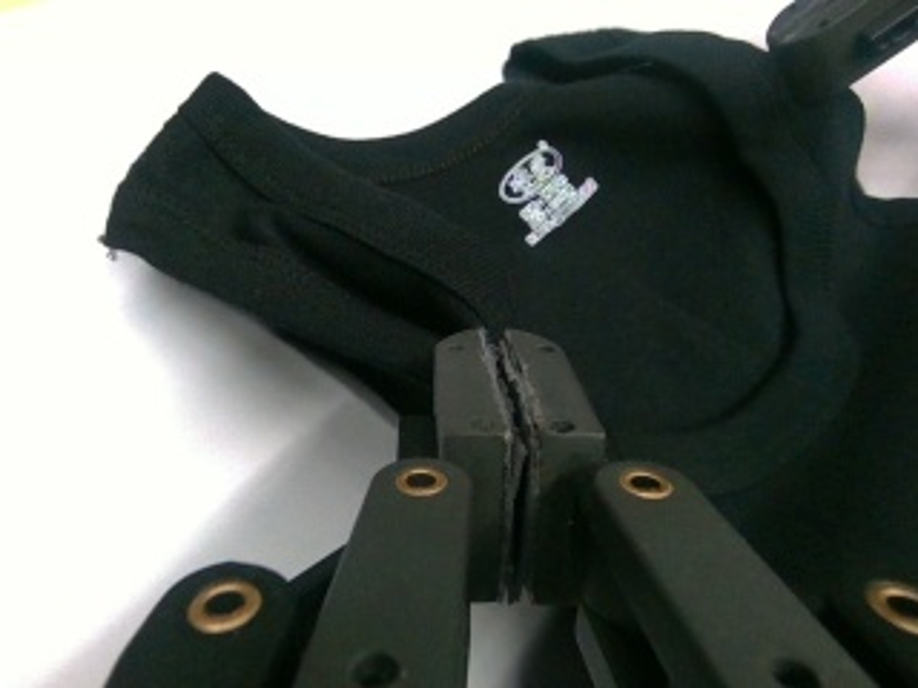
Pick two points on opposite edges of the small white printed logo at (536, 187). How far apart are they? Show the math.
Real span ~ 2.3 cm
Edges: (514, 165), (566, 218)
Apparent span = sqrt((566 - 514)**2 + (218 - 165)**2) = 74 px
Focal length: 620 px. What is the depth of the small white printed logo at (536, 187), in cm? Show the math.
Distance = focal length * real span / apparent span = 620 * 2.3 / 74 = 19.3 cm
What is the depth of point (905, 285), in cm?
19.1
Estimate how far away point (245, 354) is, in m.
0.151
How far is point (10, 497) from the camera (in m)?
0.125
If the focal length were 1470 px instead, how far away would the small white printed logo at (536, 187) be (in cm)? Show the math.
Distance = focal length * real span / apparent span = 1470 * 2.3 / 74 = 45.7 cm
